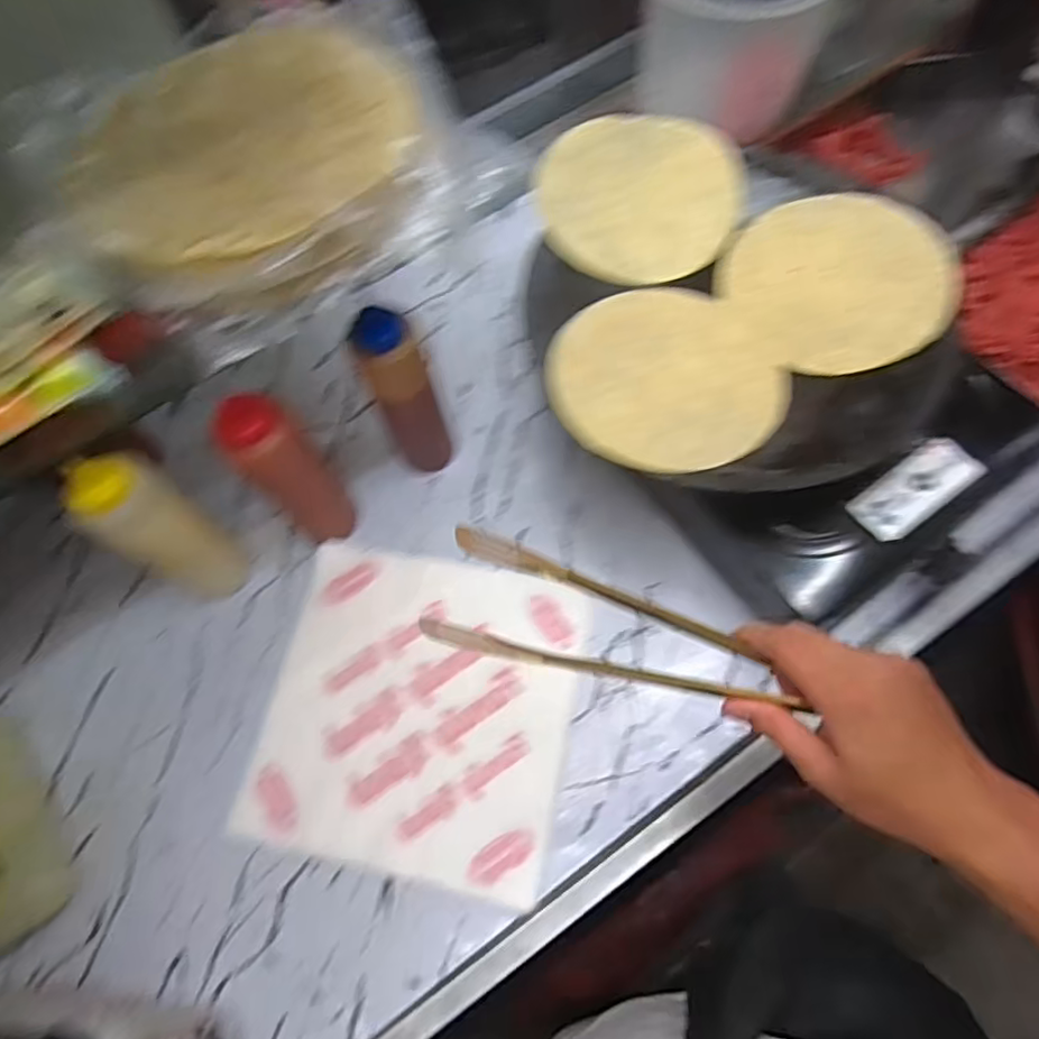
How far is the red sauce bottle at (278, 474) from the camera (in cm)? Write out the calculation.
Endpoints: (222, 401), (352, 532)
Physical span ~ 15.4 cm
Span in the image = sqrt((352 - 222)**2 + (532 - 401)**2) = 185 px
Focal length ~ 670 px
Depth = focal length * physical span / span in the image = 670 * 15.4 / 185 = 55.8 cm
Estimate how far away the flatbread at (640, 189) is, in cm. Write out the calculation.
Endpoints: (534, 197), (745, 197)
Physical span ~ 18.5 cm
Span in the image = 745 - 534 = 211 px
Depth = focal length * physical span / span in the image = 670 * 18.5 / 211 = 58.7 cm
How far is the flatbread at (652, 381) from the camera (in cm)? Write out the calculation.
Endpoints: (544, 381), (790, 381)
Physical span ~ 19.0 cm
Span in the image = 790 - 544 = 246 px
Depth = focal length * physical span / span in the image = 670 * 19.0 / 246 = 51.7 cm
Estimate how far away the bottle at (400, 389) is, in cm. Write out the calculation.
Endpoints: (364, 307), (443, 467)
Physical span ~ 15.6 cm
Span in the image = sqrt((443 - 364)**2 + (467 - 307)**2) = 178 px
Depth = focal length * physical span / span in the image = 670 * 15.6 / 178 = 58.7 cm
